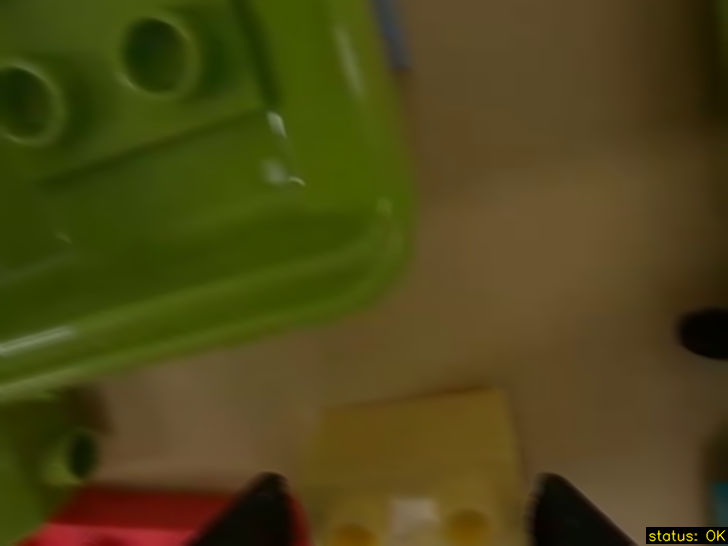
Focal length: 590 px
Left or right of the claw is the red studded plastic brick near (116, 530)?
left
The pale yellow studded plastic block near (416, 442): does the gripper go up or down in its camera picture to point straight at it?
up
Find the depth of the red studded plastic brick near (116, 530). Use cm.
9.8 centimeters
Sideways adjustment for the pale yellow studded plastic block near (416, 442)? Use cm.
right: 0.1 centimeters
